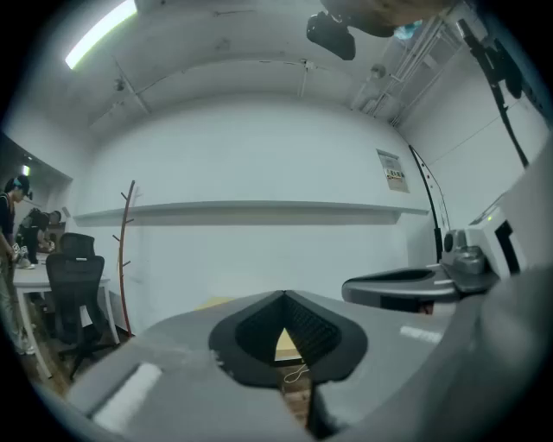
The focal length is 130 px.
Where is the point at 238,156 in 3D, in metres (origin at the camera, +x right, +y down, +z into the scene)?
(-0.343, -0.565, 1.030)

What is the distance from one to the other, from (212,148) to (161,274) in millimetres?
1235

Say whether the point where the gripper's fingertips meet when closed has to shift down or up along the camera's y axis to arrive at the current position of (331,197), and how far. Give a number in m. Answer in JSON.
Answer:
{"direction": "up", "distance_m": 0.256}

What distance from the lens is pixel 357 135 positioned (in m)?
1.26

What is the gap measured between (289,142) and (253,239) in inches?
37.35

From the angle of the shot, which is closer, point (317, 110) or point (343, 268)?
point (343, 268)

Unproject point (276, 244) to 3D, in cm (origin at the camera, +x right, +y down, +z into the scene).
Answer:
(-2.1, 18.3, 103.4)

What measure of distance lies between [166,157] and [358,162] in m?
1.93

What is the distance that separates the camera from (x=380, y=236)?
45.09 inches

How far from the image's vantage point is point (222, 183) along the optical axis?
0.96 metres

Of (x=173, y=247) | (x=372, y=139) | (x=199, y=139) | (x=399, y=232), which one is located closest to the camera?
(x=173, y=247)

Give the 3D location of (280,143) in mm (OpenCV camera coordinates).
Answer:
(16, -726, 1099)

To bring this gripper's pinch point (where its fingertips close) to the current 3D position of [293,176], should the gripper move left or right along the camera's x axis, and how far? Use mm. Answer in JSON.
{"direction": "right", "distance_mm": 111}

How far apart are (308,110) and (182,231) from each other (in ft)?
6.23

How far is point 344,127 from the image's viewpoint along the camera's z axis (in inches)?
49.99

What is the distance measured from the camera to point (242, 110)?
1.20 metres

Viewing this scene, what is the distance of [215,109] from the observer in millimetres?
1187

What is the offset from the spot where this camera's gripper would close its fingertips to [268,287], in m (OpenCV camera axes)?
(-0.089, 0.457, 0.847)

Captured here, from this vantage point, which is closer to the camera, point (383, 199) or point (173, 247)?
point (173, 247)

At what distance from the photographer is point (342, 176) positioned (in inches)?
42.35

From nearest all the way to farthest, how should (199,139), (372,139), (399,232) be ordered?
(199,139) < (399,232) < (372,139)

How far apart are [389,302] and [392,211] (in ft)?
5.55

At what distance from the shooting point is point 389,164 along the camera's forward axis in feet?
4.05

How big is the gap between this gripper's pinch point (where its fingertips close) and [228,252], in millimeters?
985

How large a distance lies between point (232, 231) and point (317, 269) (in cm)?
76.2

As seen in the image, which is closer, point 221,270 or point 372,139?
point 221,270

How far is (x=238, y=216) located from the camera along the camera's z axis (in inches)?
41.68
